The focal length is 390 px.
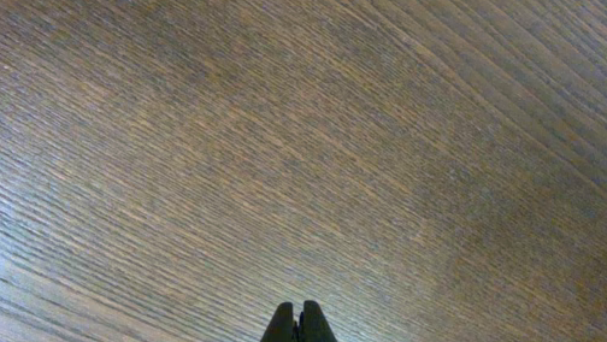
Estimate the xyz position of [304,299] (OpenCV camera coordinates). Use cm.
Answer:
(0.0, 5.2, 15.8)

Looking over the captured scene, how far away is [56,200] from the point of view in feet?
0.464

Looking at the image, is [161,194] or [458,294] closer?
[161,194]

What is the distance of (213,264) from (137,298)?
1.25 inches

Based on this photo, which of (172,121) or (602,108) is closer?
(172,121)

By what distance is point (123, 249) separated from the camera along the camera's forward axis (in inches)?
5.76

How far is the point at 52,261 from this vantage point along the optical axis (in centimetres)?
14.3

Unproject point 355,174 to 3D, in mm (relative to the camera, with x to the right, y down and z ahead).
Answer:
(21, 1, 155)

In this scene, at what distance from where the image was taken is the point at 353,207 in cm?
15.7

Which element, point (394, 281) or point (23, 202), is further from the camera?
point (394, 281)

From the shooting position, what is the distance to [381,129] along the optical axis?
155 millimetres

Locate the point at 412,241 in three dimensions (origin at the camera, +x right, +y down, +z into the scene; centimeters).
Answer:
(4.5, 2.9, 16.2)

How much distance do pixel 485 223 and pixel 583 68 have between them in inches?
3.01

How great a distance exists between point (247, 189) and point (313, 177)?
0.026 meters

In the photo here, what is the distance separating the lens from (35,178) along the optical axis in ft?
0.458

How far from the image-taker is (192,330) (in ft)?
0.502

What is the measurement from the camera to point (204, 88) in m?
0.144

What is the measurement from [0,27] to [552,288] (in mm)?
241

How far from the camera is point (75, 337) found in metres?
0.147

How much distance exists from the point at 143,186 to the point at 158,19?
0.060 m

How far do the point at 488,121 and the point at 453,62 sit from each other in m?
0.028
